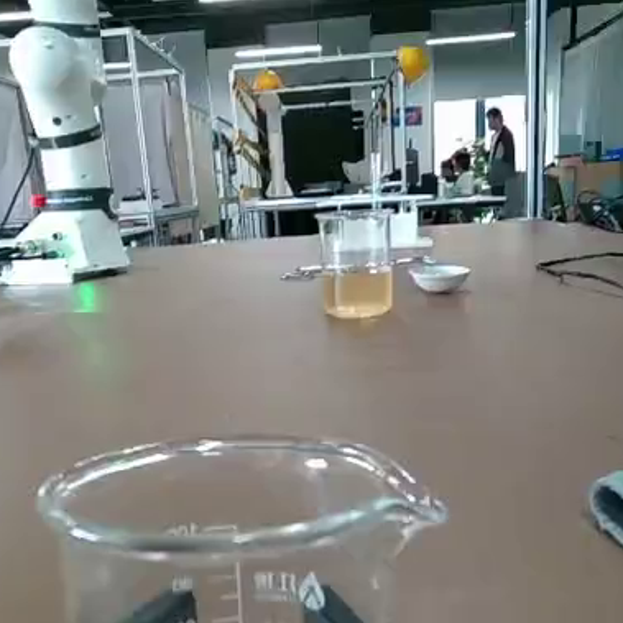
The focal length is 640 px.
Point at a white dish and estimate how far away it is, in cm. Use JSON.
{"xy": [439, 278], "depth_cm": 70.8}
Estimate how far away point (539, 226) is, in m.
1.501
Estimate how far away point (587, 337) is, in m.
0.496
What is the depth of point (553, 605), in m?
0.193
